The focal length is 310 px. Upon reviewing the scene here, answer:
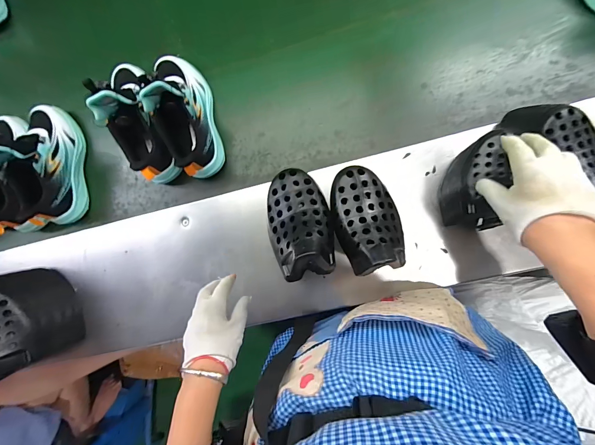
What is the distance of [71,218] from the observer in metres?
0.581

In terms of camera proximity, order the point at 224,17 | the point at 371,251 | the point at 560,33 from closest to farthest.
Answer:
the point at 371,251 → the point at 560,33 → the point at 224,17

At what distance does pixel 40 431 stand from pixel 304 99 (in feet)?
3.235

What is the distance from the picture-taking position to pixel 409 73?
53.5 cm

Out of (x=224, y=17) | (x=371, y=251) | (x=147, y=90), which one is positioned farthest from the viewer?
(x=224, y=17)

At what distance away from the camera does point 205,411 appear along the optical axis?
33.8 centimetres

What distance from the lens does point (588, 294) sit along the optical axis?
274 mm

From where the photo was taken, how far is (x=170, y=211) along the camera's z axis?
559mm

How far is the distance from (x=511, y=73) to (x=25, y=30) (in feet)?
3.186

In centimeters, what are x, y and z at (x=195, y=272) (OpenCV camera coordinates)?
(-18.4, 9.0, 55.3)

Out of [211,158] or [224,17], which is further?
[224,17]

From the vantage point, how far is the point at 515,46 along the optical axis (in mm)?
504

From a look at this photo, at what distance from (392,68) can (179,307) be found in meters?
0.574

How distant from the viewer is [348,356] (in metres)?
0.310

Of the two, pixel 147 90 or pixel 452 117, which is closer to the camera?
pixel 147 90

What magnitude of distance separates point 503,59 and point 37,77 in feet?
2.996

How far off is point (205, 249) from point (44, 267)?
0.305 m

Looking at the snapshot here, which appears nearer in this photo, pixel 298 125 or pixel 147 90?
pixel 147 90

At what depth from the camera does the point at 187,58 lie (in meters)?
0.579

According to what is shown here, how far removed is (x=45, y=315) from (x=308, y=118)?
1.855ft

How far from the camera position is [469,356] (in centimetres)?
31.9

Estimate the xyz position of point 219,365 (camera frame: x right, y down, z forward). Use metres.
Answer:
(-0.092, 0.170, 0.362)

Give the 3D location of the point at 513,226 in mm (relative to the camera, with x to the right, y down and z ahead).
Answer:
(228, 4, 325)
